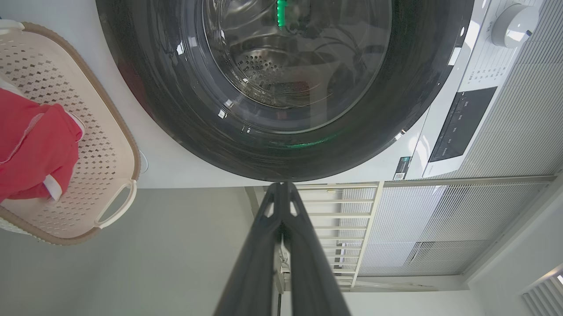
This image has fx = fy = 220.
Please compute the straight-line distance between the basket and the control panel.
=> They're about 26.0 inches apart.
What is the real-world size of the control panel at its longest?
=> Best guess, 5.2 inches.
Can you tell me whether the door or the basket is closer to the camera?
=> The door is closest.
